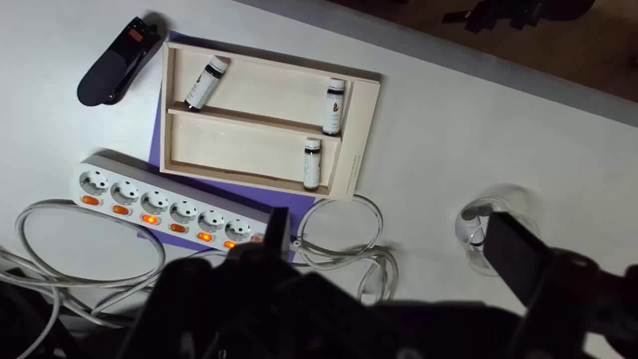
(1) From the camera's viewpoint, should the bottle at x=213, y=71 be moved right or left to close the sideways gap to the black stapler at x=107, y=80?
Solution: left
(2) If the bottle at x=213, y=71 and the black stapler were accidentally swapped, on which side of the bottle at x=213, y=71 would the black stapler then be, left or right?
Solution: right
